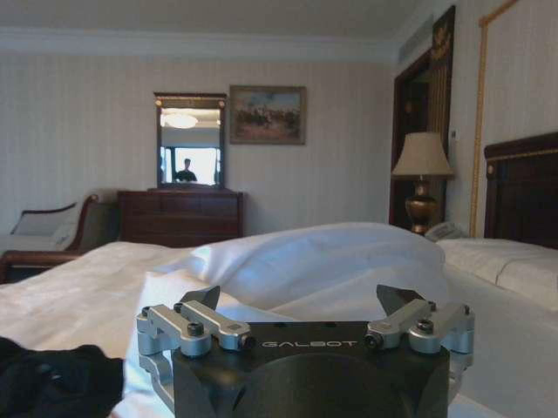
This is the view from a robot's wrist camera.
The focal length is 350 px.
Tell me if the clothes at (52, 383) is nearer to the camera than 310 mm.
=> no
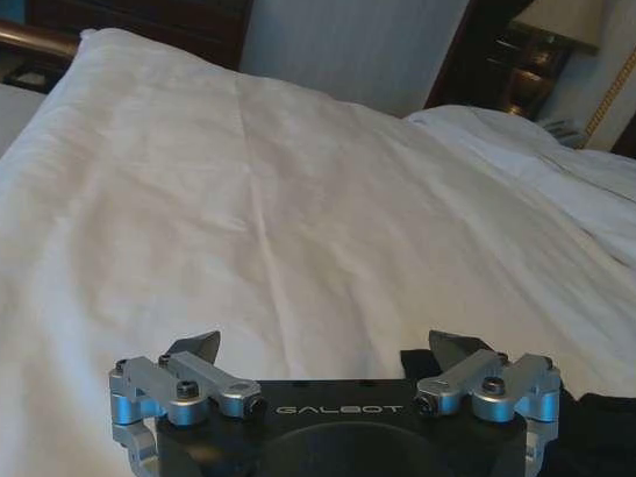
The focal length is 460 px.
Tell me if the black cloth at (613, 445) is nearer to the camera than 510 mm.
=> yes
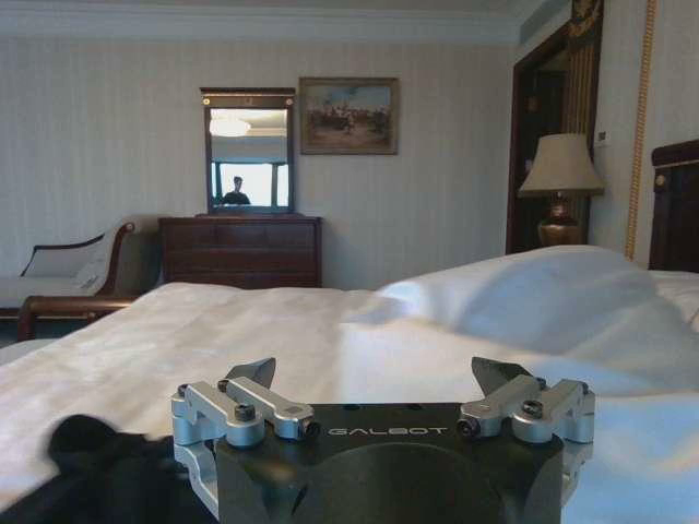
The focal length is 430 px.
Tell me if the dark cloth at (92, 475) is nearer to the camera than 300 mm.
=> no
